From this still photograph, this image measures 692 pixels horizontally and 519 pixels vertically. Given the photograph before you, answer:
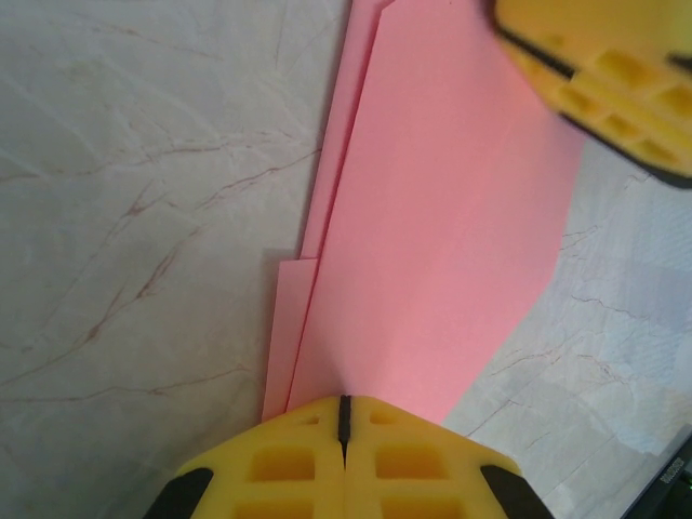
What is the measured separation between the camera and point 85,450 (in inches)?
2.46

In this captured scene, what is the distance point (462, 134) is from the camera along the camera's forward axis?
3.81 inches

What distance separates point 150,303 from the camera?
0.208 ft

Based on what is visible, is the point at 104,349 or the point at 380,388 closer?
the point at 104,349

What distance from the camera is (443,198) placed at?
98 mm

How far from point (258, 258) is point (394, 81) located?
1.67 inches

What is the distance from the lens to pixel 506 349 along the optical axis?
13.5cm

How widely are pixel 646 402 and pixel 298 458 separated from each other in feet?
0.93

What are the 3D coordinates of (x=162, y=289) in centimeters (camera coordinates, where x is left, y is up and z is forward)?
(2.7, -0.4, 6.4)

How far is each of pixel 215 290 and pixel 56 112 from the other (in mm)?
33

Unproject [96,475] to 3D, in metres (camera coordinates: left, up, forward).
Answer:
(0.037, -0.033, 0.065)

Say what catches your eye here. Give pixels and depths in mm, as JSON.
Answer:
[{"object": "paper plane", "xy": [433, 216], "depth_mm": 98}]

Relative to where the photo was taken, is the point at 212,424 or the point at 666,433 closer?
the point at 212,424

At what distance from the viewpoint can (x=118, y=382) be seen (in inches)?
2.49

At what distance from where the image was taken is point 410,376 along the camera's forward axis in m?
0.11

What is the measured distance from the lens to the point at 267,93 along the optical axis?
0.07m

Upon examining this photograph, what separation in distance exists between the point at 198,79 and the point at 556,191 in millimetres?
112

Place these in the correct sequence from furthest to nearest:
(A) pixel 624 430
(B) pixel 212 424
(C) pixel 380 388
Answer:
(A) pixel 624 430
(C) pixel 380 388
(B) pixel 212 424
